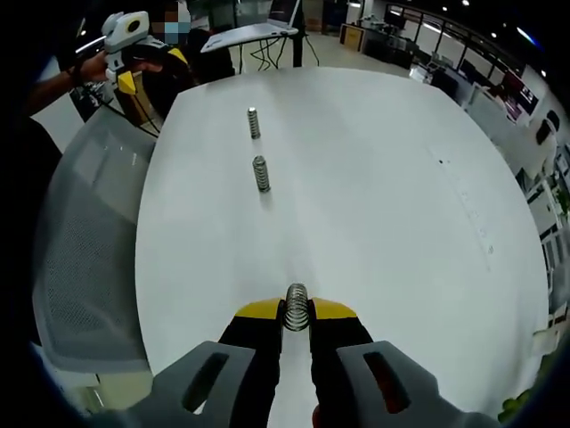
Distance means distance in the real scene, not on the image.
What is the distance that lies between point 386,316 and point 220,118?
0.447m

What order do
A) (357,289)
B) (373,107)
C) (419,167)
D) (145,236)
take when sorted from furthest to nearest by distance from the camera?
(373,107) → (419,167) → (145,236) → (357,289)

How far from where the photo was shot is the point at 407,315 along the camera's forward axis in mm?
179

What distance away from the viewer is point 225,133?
1.024 ft

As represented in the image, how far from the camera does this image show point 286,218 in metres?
0.236

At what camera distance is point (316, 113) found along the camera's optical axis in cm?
34.1

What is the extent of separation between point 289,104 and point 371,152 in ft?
0.668

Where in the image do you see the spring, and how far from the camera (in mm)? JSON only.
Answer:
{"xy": [296, 308], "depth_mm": 110}

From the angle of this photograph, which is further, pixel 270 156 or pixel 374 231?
pixel 270 156

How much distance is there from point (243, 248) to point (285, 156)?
15.4 cm

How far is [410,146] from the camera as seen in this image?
311 millimetres

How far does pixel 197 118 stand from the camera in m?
0.344

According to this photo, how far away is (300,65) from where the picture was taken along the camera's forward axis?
57.0cm

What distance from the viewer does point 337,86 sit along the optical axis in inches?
16.45

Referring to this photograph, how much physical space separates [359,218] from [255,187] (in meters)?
0.147

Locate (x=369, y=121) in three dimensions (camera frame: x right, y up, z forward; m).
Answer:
(0.163, 0.204, 0.338)

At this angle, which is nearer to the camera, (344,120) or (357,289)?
(357,289)

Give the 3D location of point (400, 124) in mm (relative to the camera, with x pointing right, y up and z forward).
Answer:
(251, 217, 346)
